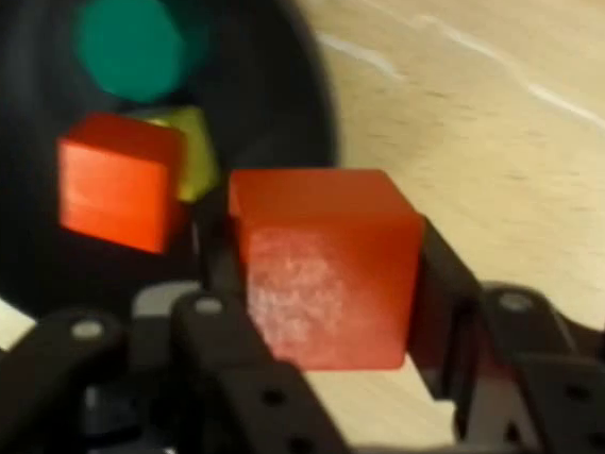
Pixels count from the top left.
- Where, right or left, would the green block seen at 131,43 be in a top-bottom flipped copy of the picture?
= left
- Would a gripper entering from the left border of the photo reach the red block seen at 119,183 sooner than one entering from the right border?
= yes
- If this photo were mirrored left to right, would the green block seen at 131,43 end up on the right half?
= yes
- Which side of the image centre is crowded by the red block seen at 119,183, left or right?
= left
